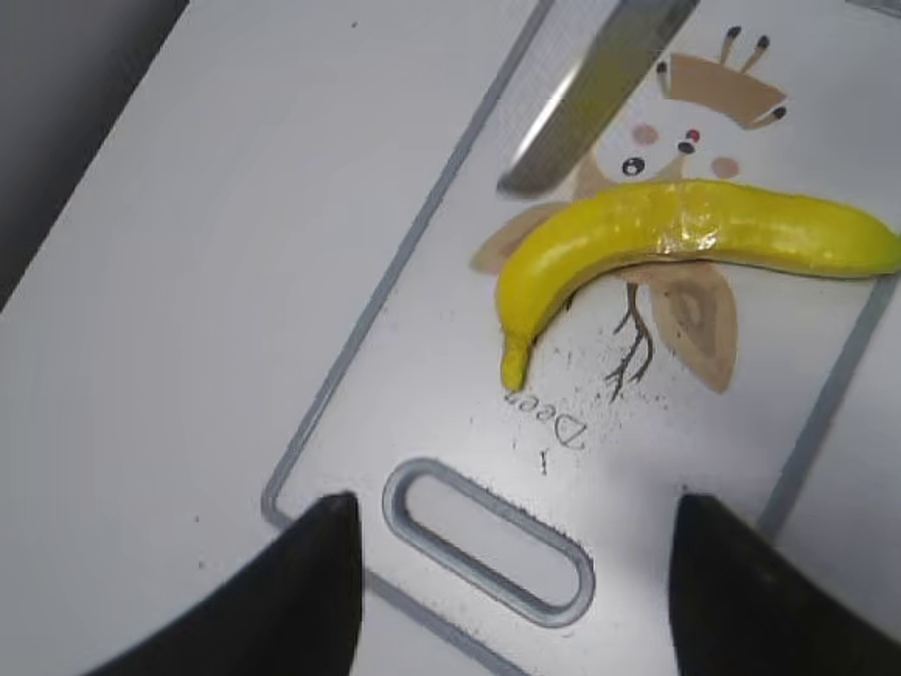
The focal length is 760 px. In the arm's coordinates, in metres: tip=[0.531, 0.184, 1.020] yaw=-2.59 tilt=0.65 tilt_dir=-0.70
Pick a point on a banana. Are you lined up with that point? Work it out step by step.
Banana: at (678, 221)
Spot straight below the gripper: (626, 552)
Gap right in the picture ≈ 0.029 m
Gap up in the picture ≈ 0.143 m
Picture right, in the arm's axes = (cos(yaw), sin(yaw)) = (cos(-2.59), sin(-2.59)) = (-0.852, -0.524)
Picture up, in the arm's axes = (-sin(yaw), cos(yaw)) = (0.524, -0.852)
Move = gap right × picture right + gap up × picture up = 0.029 × (-0.852, -0.524) + 0.143 × (0.524, -0.852) = (0.050, -0.137) m
Goal = tip + move = (0.531, 0.184) + (0.050, -0.137) = (0.581, 0.047) m
Length of the move = √(0.050² + (-0.137)²) = 0.146 m
Lined up (within 0.02 m)? 0.146 ≥ 0.02, so no
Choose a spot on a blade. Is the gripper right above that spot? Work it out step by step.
Blade: at (629, 42)
Spot straight below the gripper: (626, 552)
Gap right in the picture ≈ 0.009 m
Gap up in the picture ≈ 0.255 m
Picture right, in the arm's axes = (cos(yaw), sin(yaw)) = (cos(-2.59), sin(-2.59)) = (-0.852, -0.524)
Picture up, in the arm's axes = (-sin(yaw), cos(yaw)) = (0.524, -0.852)
Move = gap right × picture right + gap up × picture up = 0.009 × (-0.852, -0.524) + 0.255 × (0.524, -0.852) = (0.126, -0.222) m
Goal = tip + move = (0.531, 0.184) + (0.126, -0.222) = (0.657, -0.038) m
Length of the move = √(0.126² + (-0.222)²) = 0.255 m
Lined up (within 0.02 m)? 0.255 ≥ 0.02, so no
